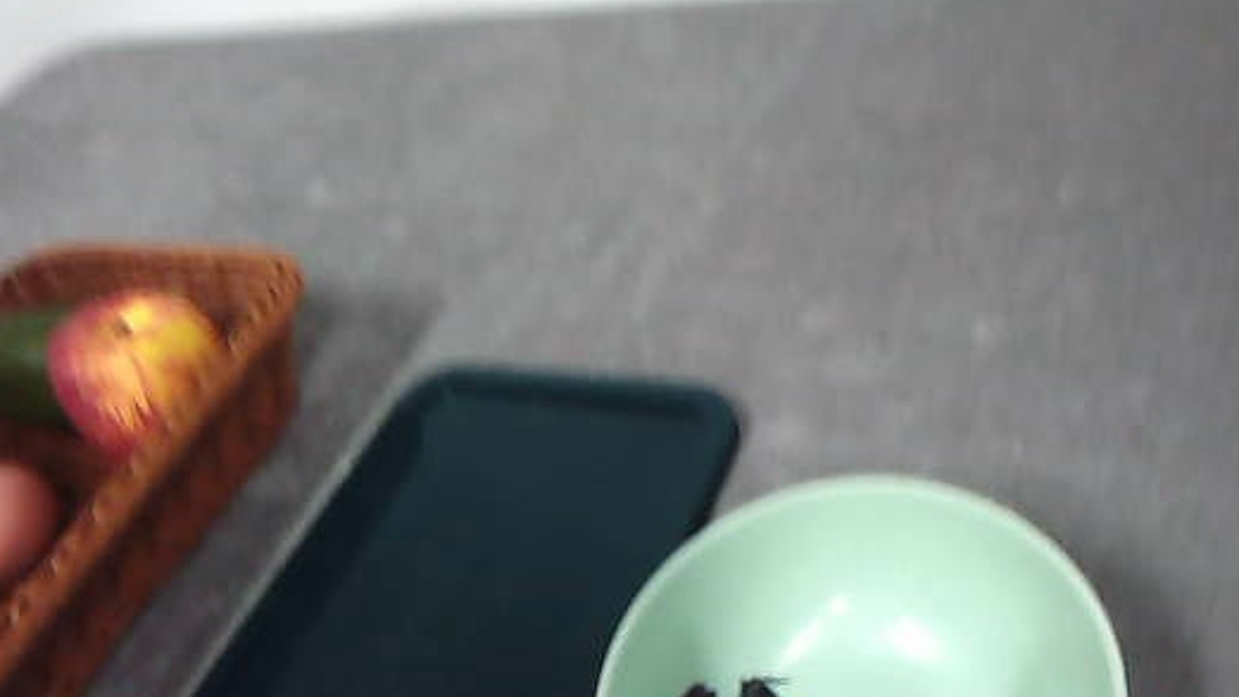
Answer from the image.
<question>Look at the bowl at pixel [928, 631]: is the basket at pixel [141, 510] to its left or its right in the photo?</question>
<answer>left</answer>
<question>Is the apple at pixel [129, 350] too wide for the robot's fingers, which open to 10 centimetres?</question>
<answer>no</answer>
<question>In the photo, compared with the basket at pixel [141, 510], is the bowl at pixel [928, 631] down or up?</question>
<answer>down</answer>
<question>On the image's horizontal axis, does the apple fall left or right of the bowl at pixel [928, 631]?</question>
<answer>left</answer>
<question>If the robot picked up the apple and carried it over to the bowl at pixel [928, 631], would it move up or down in the image?</question>
<answer>down</answer>
